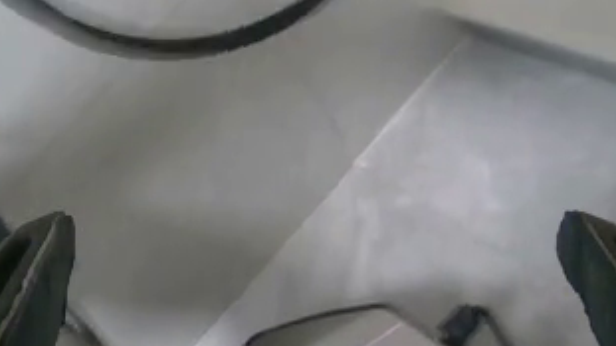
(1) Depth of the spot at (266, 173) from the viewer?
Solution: Roughly 0.90 m.
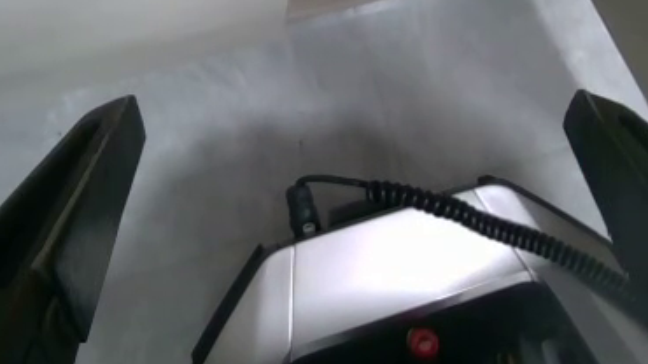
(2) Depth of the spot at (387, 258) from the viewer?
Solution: Roughly 0.51 m.
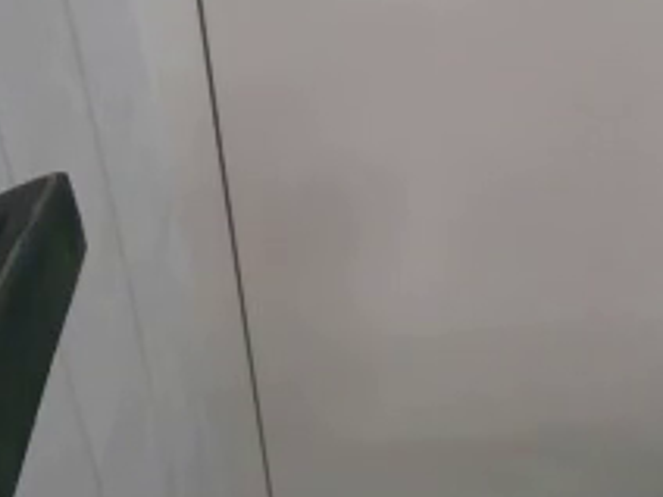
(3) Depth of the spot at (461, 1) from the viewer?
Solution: Roughly 0.53 m.
